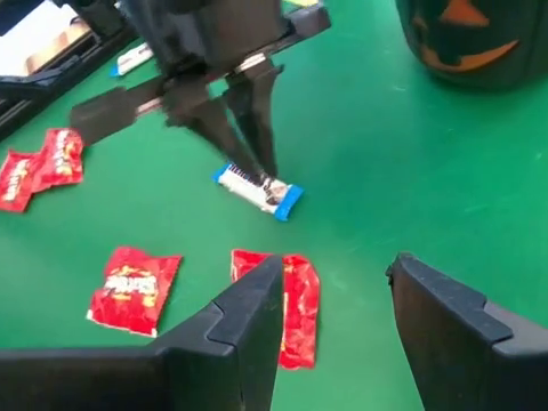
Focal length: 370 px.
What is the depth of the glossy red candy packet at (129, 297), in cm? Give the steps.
True size ≈ 6.7 cm
Edges: (120, 328), (144, 253)
Size in the image = √((144 − 120)² + (328 − 253)²) = 79 px
Depth = focal length × true size ÷ size in the image = 370 × 6.7 ÷ 79 = 31.4 cm
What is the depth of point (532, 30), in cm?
22.7
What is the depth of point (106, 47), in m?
0.522
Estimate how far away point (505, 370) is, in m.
0.055
